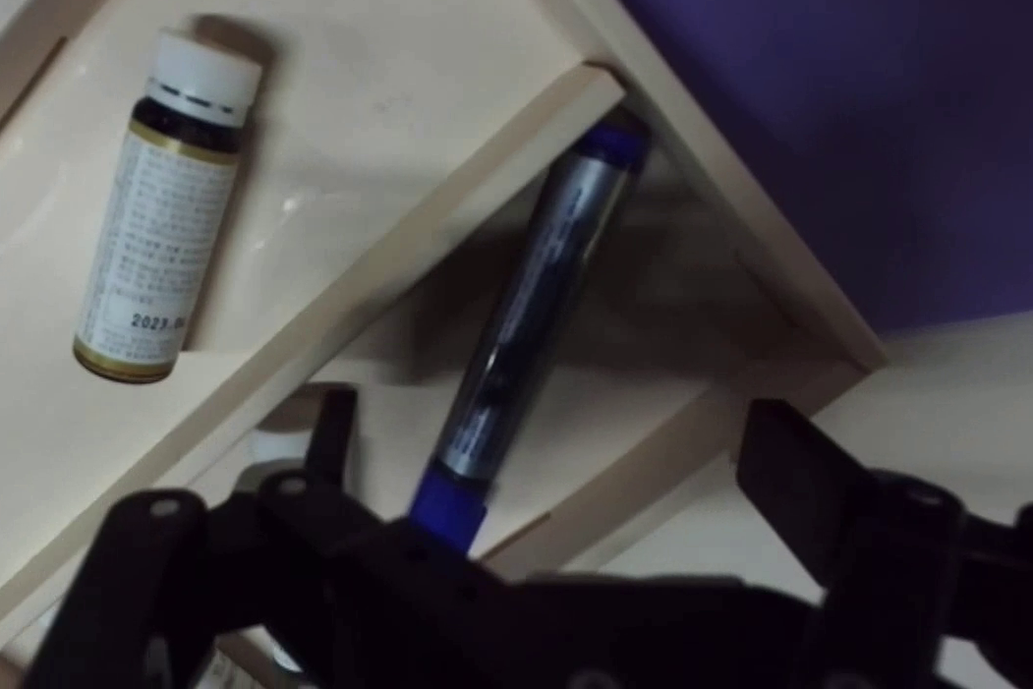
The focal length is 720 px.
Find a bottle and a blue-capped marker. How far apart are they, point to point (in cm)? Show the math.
Bottle: pixel (165, 216), depth ≈ 15.4 cm
Blue-capped marker: pixel (525, 315), depth ≈ 17.0 cm
Difference in the image plane ≈ 8.2 cm
Depth difference = 17.0 - 15.4 = 1.6 cm
Distance = √(difference in the image plane² + depth difference²) = √(8.2² + 1.6²) = 8.4 cm
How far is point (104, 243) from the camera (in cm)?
15.9
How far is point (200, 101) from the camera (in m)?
0.147
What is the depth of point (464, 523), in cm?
18.9
